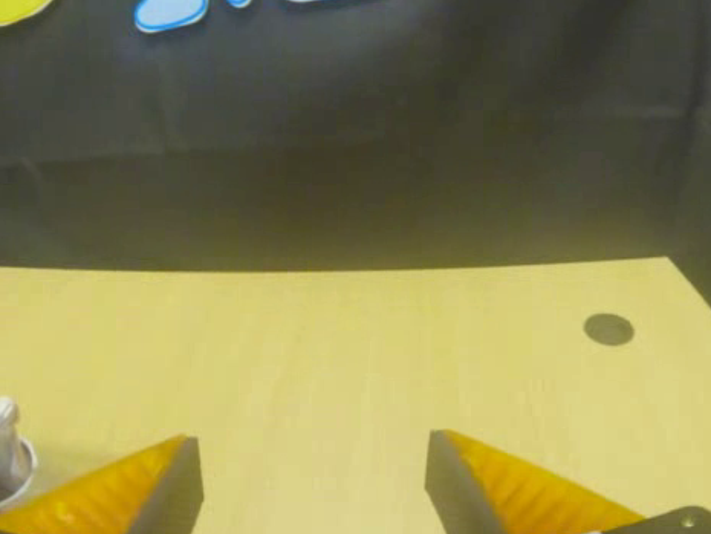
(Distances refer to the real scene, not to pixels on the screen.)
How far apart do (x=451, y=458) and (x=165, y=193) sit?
59.8 centimetres

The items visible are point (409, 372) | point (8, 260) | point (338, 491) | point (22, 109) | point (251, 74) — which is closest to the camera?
point (338, 491)

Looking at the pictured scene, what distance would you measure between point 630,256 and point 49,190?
2.788 feet

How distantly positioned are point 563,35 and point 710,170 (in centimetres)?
25.2

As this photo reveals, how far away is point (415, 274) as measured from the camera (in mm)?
602

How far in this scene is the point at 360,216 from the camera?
59.6 centimetres

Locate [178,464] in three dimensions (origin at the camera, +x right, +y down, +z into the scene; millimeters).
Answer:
(-50, 66, 126)

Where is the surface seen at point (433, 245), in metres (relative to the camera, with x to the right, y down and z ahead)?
(0.097, -0.029, 0.600)

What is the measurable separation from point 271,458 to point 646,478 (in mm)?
300

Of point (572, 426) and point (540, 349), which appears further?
point (540, 349)

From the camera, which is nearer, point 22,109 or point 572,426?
point 572,426

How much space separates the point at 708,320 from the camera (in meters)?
0.442

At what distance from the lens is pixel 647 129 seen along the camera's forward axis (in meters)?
0.461

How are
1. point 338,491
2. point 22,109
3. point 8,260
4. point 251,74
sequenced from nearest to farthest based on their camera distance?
point 338,491, point 251,74, point 22,109, point 8,260

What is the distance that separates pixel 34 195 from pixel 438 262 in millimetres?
638

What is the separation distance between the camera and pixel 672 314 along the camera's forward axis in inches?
18.34

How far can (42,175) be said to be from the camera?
643 millimetres

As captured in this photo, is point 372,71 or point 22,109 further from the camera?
point 22,109

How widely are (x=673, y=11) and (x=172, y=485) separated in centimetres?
60.1

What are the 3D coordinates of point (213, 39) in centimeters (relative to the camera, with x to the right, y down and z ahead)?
(-16.3, -30.1, 50.0)

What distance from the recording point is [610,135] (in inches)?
18.78

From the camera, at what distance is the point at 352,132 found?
1.753 ft

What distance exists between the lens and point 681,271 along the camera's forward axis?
21.74 inches
